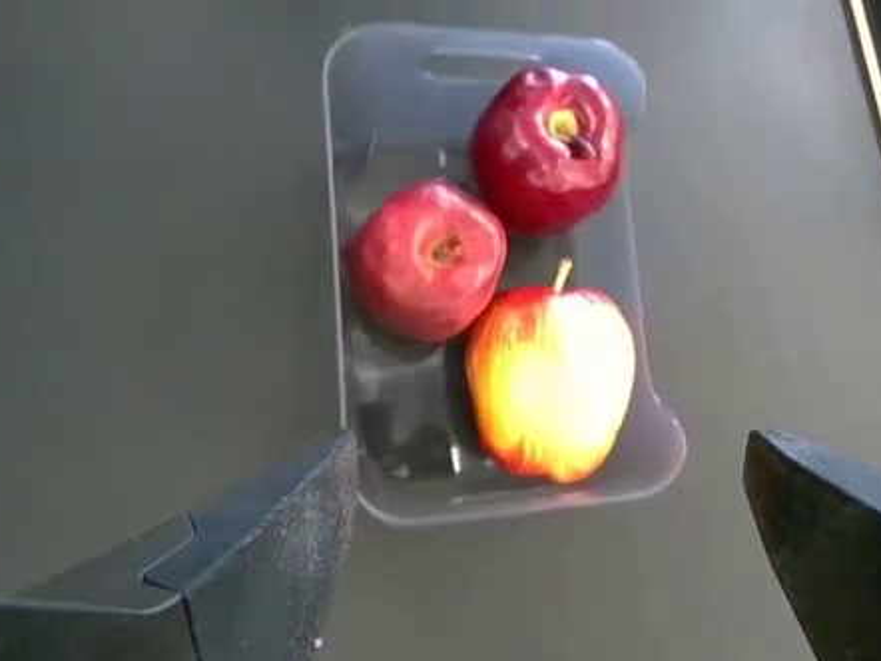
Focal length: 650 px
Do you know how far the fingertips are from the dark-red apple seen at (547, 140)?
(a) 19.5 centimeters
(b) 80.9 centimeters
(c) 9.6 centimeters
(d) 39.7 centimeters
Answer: a
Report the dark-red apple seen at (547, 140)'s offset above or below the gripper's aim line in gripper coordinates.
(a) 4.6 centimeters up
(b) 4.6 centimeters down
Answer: a
